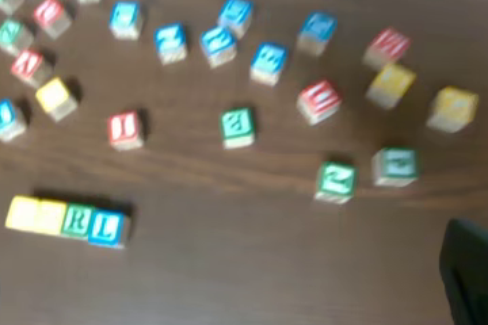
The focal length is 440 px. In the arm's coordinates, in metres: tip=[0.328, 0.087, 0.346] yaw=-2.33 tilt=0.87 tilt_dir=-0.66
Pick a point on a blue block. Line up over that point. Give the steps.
Blue block: pixel (109, 221)
Where the gripper would land: (248, 304)
Offset right in the image ≈ -0.132 m
Offset up in the image ≈ 0.074 m
Image right, in the arm's axes = (cos(yaw), sin(yaw)) = (cos(-2.33), sin(-2.33)) = (-0.688, -0.725)
Image up, in the arm's axes = (-sin(yaw), cos(yaw)) = (0.725, -0.688)
Move = offset right * image right + offset up * image up = -0.132 * (-0.688, -0.725) + 0.074 * (0.725, -0.688) = (0.144, 0.045) m
Target = tip + move = (0.328, 0.087) + (0.144, 0.045) = (0.472, 0.132) m
Length of the move = sqrt(0.144^2 + 0.045^2) = 0.151 m
Lined up before the move (within 0.02 m)? 0.151 >= 0.02, so no
